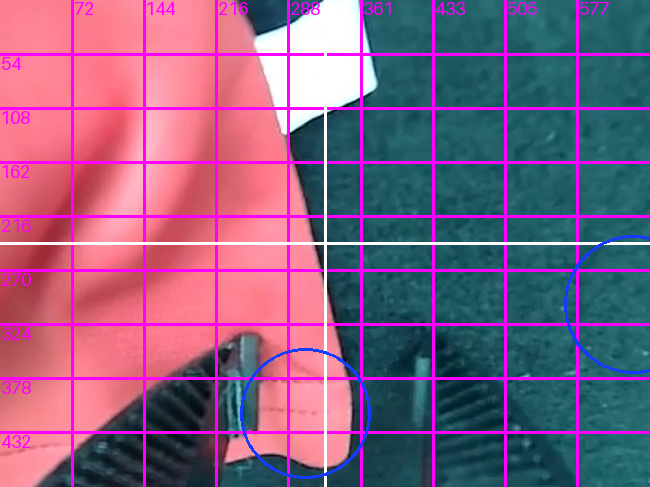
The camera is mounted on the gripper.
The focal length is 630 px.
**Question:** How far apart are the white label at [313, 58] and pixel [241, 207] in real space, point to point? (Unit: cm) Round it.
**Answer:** roughly 3 centimeters

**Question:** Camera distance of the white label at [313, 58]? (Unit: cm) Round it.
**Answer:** roughly 10 centimeters

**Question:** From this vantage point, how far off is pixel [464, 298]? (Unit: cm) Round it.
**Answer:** roughly 13 centimeters

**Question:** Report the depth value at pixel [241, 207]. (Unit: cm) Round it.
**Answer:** roughly 11 centimeters

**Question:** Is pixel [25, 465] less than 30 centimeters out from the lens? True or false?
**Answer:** true

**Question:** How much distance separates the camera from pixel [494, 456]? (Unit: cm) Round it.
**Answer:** roughly 9 centimeters

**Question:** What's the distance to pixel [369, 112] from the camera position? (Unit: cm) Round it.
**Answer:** roughly 11 centimeters

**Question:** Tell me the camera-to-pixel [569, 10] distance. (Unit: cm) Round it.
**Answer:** roughly 10 centimeters

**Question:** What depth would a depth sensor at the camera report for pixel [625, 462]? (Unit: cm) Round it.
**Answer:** roughly 15 centimeters

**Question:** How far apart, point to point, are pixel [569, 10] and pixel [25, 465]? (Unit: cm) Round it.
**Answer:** roughly 14 centimeters

